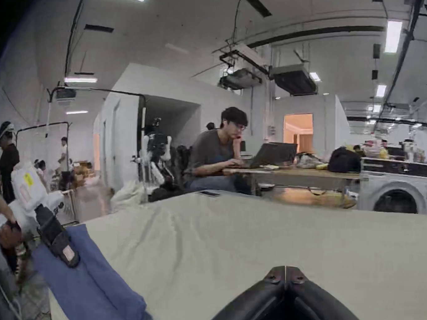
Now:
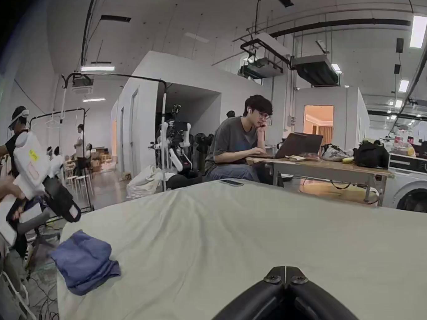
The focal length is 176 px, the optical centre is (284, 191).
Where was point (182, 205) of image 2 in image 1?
[163, 216]
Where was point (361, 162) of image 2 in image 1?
[334, 168]
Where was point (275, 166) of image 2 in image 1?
[252, 176]
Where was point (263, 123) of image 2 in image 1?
[239, 134]
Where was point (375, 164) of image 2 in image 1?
[347, 169]
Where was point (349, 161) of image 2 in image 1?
[322, 167]
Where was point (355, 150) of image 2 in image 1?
[331, 156]
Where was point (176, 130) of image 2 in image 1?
[157, 143]
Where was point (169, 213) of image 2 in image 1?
[151, 225]
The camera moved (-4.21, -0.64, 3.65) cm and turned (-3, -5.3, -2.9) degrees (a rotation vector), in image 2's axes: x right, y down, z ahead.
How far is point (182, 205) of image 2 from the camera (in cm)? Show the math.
Same point in image 1: (163, 216)
Lens distortion: too large to triangulate
Depth ~ 69.6 cm
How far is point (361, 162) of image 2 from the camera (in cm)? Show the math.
Same point in image 1: (334, 168)
Lens distortion: too large to triangulate
Depth ~ 112.1 cm
